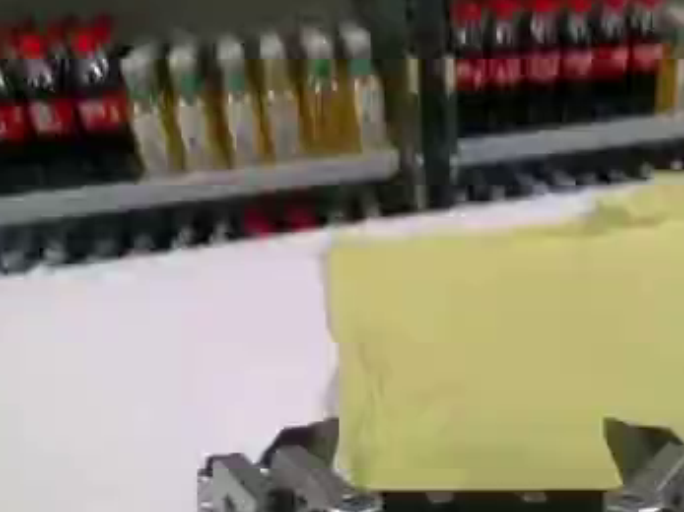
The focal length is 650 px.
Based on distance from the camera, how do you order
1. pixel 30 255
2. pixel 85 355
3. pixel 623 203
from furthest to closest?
pixel 30 255 > pixel 623 203 > pixel 85 355

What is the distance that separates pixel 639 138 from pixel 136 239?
990 mm

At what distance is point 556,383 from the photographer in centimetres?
38.9

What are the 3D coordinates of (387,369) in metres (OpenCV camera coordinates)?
(0.031, 0.074, 0.423)

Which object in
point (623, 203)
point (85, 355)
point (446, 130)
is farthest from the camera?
point (446, 130)

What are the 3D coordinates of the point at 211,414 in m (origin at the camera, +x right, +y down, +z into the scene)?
(-0.077, 0.096, 0.407)

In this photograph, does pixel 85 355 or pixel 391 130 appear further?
pixel 391 130

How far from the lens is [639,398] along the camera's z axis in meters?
0.361

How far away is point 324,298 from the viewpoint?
1.725 ft

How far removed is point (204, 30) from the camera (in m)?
1.346

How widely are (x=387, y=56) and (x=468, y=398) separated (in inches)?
34.19

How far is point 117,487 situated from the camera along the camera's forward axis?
0.358 m

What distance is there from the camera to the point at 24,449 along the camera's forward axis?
39.7 cm

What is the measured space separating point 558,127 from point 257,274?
2.684 ft

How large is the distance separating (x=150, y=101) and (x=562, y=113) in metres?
0.730

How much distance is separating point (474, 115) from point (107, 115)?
0.620 meters

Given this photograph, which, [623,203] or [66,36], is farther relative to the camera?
[66,36]

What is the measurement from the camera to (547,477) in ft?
1.036

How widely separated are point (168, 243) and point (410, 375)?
96.6cm

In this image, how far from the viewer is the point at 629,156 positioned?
4.660 feet

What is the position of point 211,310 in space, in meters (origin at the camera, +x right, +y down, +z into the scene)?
(-0.100, 0.043, 0.533)

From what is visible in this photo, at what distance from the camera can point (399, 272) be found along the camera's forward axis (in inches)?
21.17

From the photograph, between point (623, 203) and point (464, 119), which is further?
point (464, 119)
